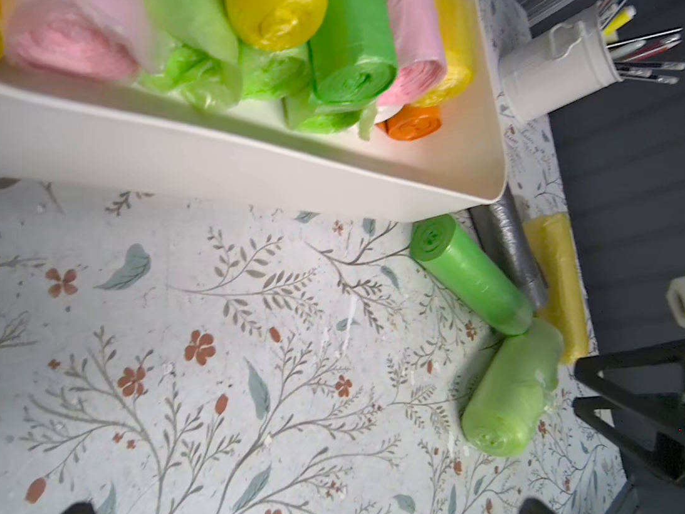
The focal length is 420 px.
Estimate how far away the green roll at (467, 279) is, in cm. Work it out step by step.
True span ≈ 3.9 cm
Endpoints: (454, 293), (489, 258)
Span in pixels = √((489 - 454)² + (293 - 258)²) = 49 px
Distance = focal length × true span / span in pixels = 420 × 3.9 / 49 = 33.4 cm
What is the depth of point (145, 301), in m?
0.197
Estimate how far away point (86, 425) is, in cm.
17.3
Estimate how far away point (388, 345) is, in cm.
30.9
